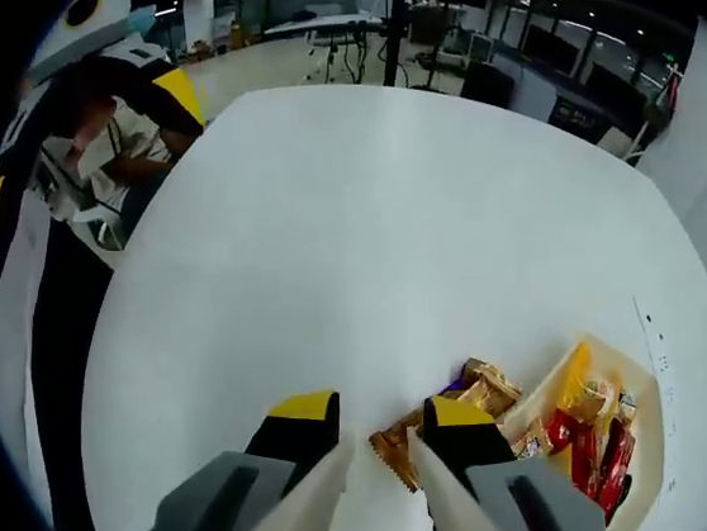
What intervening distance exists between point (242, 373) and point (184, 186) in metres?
0.233

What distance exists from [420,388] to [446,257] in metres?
0.106

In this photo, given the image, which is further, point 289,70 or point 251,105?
point 289,70

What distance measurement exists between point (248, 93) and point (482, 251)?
1.715 ft

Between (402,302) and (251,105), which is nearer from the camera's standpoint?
(402,302)

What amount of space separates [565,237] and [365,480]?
297mm

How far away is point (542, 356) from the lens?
0.510 ft

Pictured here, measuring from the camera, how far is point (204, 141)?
0.321m

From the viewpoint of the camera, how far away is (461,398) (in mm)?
132

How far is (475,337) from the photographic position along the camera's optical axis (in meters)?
0.167

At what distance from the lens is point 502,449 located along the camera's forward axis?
0.187ft

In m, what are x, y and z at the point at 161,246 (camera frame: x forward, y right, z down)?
(0.211, -0.188, -0.020)

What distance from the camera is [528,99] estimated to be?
1472 millimetres

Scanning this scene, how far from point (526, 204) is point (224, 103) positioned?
300.5 centimetres

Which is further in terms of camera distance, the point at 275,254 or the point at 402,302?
the point at 275,254

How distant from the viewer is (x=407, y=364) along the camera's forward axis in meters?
0.158

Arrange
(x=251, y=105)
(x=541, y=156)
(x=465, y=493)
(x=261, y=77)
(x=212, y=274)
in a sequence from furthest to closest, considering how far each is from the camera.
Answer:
(x=261, y=77)
(x=251, y=105)
(x=541, y=156)
(x=212, y=274)
(x=465, y=493)

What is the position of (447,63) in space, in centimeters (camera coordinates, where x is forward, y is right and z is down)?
(300.1, 132.7, -307.0)

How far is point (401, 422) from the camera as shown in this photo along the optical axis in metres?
0.133

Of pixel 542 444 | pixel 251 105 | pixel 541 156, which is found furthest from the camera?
pixel 251 105

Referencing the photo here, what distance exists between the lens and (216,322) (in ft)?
0.564

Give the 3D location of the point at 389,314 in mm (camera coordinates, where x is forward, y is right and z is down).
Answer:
(178, 24, 33)

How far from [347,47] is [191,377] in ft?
12.137
